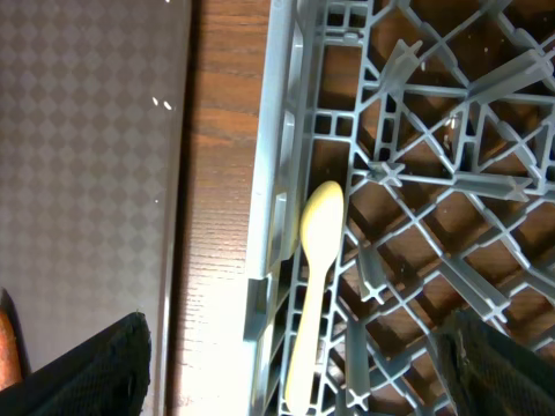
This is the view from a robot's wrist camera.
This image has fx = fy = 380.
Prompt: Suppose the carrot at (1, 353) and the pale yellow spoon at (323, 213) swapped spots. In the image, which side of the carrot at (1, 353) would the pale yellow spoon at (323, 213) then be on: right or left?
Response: left

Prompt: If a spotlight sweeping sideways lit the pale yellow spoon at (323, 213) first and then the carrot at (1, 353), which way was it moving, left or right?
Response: left

